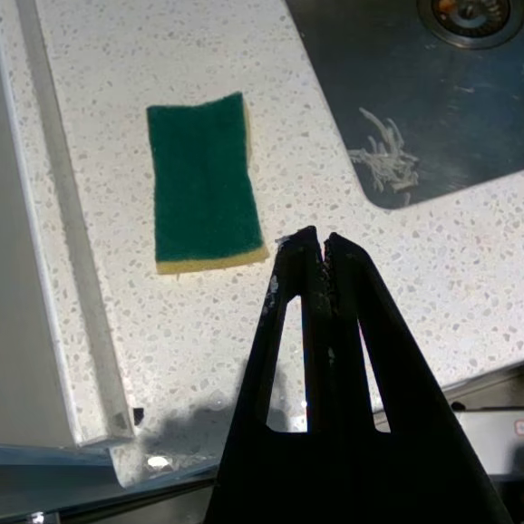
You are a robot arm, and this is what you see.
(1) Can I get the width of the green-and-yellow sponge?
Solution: I'd estimate 54 mm.
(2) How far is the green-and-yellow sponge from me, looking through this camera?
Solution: Roughly 331 mm from the viewpoint.
